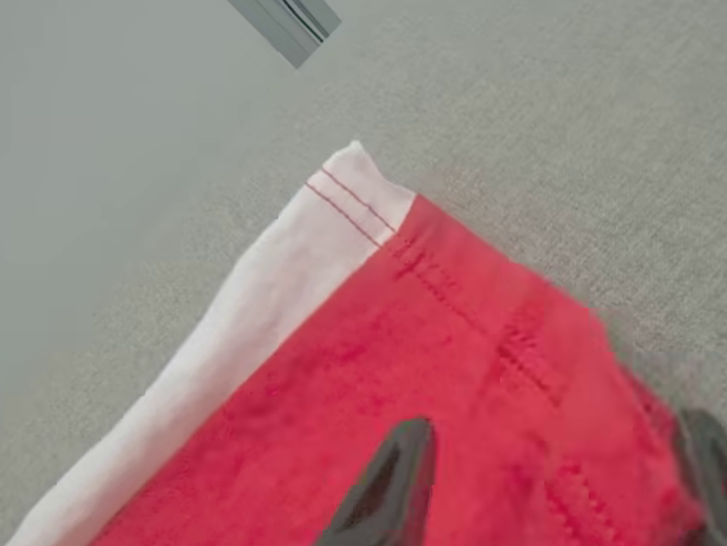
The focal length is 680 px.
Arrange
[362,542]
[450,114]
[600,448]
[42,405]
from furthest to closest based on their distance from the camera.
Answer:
[42,405], [450,114], [600,448], [362,542]

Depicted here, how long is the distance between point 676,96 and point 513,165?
0.153 ft

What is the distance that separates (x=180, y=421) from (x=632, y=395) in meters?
0.11

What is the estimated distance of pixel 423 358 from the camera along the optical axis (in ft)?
0.50

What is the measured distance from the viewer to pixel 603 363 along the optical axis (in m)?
0.12

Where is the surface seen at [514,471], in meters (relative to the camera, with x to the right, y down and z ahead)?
(0.027, 0.036, 0.120)

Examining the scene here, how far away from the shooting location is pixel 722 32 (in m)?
0.16

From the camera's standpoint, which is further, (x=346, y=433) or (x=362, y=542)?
(x=346, y=433)

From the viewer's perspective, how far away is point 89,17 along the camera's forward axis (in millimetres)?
663

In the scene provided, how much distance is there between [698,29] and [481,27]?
0.340ft

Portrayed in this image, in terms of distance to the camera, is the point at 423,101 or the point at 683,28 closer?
the point at 683,28

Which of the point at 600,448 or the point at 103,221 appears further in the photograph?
the point at 103,221

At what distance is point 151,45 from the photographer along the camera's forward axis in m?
0.69

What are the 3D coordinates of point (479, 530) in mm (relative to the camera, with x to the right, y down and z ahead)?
(20, 46, 117)

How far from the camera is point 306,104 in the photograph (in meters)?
0.34

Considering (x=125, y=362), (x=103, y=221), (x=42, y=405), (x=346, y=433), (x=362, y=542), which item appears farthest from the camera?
(x=103, y=221)

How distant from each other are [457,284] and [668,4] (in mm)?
104

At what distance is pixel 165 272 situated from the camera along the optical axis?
1.061ft

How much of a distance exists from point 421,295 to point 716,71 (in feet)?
0.29

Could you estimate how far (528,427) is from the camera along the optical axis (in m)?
0.12

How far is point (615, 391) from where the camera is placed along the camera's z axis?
0.11 metres

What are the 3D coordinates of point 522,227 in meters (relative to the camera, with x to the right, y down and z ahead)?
(0.038, -0.011, 0.167)

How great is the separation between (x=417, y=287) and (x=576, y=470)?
6.5cm
